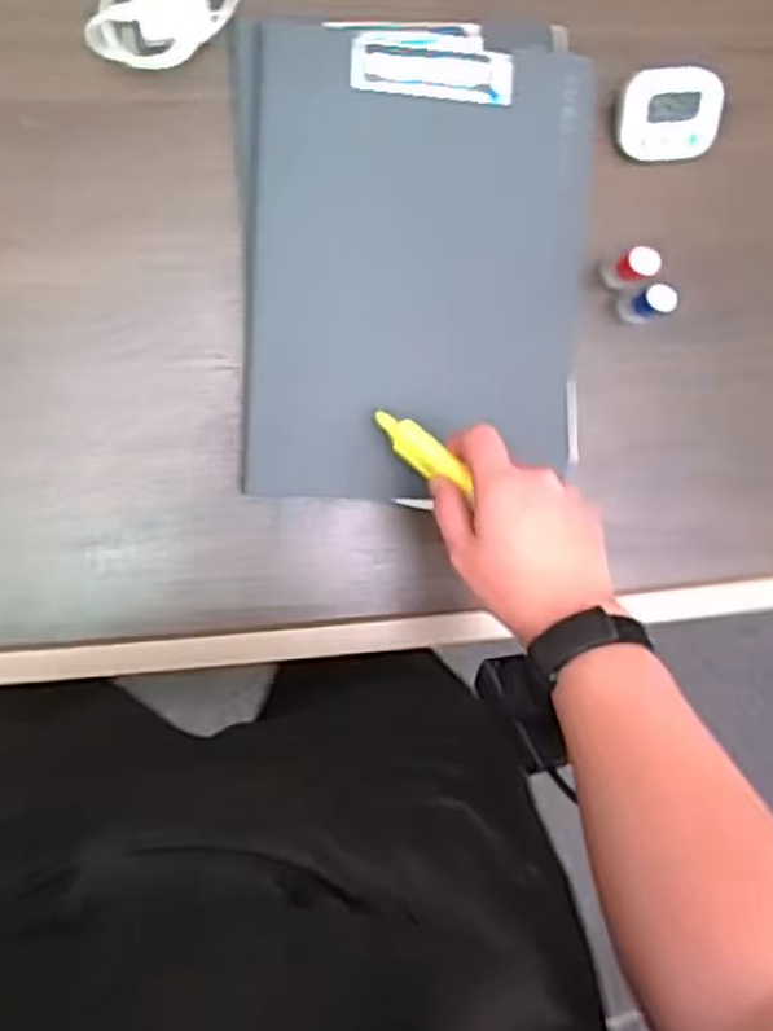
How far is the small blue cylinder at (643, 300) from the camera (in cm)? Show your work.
Edge pixels: (615, 312), (678, 292)
True size ≈ 4.7 cm
Size in the image = √((678 - 615)² + (312 - 292)²) = 66 px
Focal length ≈ 990 px
Depth = focal length · true size / size in the image = 990 · 4.7 / 66 = 70.5 cm
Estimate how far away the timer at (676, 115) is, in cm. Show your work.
Edge pixels: (614, 114), (723, 114)
True size ≈ 7.8 cm
Size in the image = 723 - 614 = 109 px
Depth = focal length · true size / size in the image = 990 · 7.8 / 109 = 70.8 cm
